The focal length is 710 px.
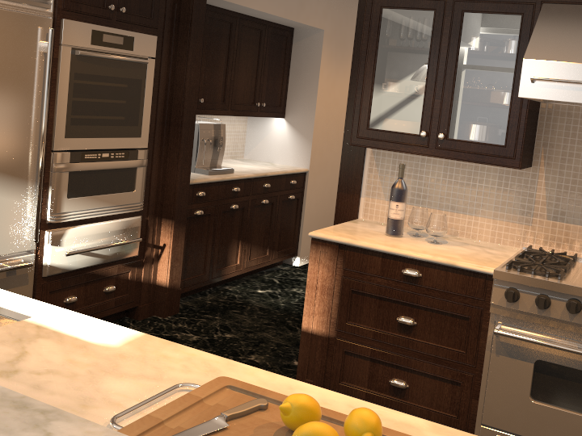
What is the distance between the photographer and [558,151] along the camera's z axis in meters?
3.54

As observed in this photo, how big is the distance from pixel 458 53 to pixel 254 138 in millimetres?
3484

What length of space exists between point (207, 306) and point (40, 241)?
156 centimetres

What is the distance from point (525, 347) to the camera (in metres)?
3.12

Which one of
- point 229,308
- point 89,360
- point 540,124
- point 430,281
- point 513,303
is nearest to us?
point 89,360

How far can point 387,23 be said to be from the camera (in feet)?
11.8

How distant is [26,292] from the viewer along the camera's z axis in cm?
392

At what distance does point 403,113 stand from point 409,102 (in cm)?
6

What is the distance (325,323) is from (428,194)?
3.03 ft

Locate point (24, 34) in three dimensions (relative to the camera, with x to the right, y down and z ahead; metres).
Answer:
(-1.33, -0.92, 3.57)

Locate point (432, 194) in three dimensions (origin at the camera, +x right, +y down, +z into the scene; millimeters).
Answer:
(778, -126, 3886)

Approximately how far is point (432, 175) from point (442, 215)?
0.41m

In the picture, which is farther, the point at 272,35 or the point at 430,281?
the point at 272,35

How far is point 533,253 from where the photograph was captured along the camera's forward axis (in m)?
3.46

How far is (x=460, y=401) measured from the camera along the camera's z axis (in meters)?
3.32

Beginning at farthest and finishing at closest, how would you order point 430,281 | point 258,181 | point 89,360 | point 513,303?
1. point 258,181
2. point 430,281
3. point 513,303
4. point 89,360

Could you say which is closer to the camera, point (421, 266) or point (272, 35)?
point (421, 266)

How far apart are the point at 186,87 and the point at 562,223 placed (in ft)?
8.07

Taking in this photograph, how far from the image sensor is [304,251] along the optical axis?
6.68 m

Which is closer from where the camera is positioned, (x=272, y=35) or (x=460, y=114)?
(x=460, y=114)

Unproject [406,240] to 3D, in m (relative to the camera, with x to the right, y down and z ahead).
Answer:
(0.59, 0.11, 3.60)

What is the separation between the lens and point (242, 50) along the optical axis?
18.9 ft

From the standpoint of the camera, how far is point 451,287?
3.27 m
